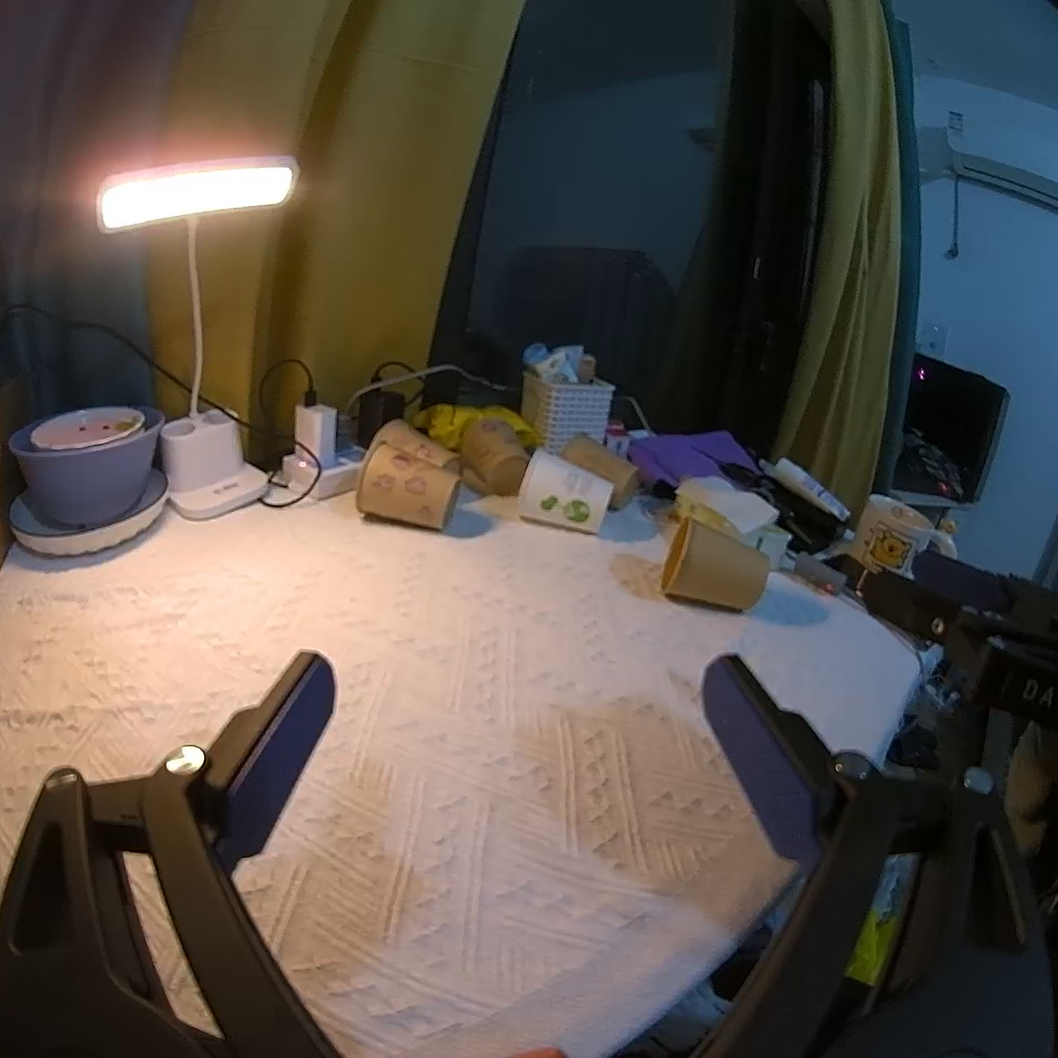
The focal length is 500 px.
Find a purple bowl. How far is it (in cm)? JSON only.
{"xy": [95, 494], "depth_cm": 30.8}
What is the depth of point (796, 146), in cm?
84.2
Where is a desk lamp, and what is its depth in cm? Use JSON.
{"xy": [213, 483], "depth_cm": 44.4}
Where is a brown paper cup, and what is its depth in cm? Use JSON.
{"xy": [710, 567], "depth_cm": 37.8}
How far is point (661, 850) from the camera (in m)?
0.197
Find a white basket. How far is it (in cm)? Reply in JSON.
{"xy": [557, 409], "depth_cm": 63.0}
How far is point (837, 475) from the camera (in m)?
1.045
